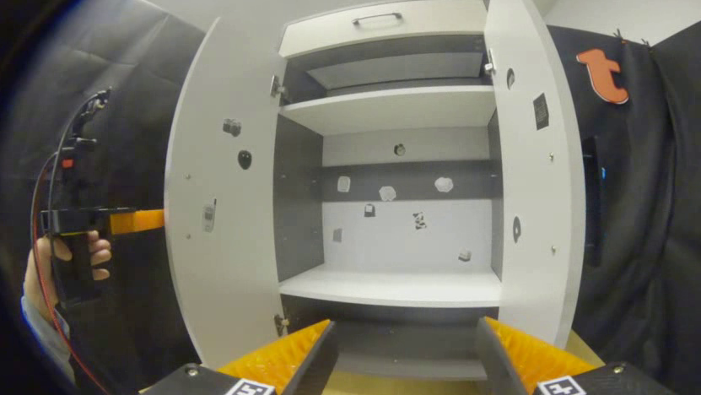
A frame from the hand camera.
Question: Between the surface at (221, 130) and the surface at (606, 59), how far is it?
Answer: 1219 mm

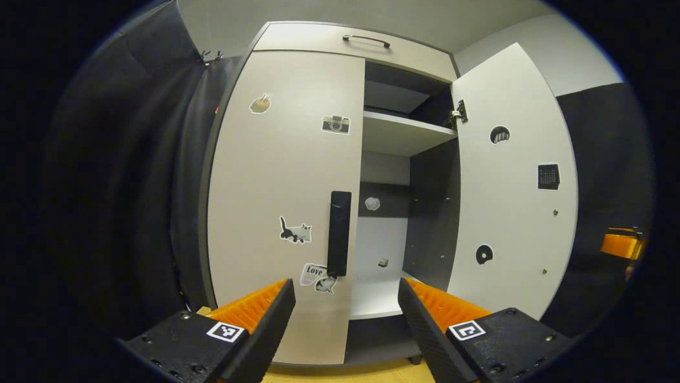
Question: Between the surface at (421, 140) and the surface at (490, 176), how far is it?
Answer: 229 mm

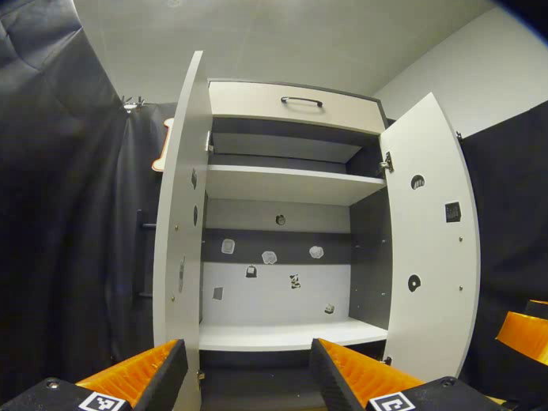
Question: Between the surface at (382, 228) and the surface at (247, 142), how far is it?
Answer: 481 mm

